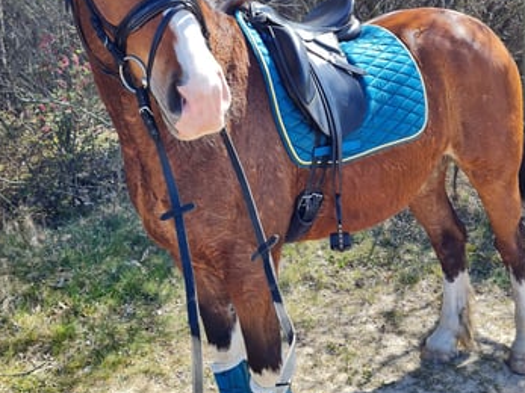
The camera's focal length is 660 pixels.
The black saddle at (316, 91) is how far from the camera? 6.1ft
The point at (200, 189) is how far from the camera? 5.5ft
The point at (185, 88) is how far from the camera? 4.5ft
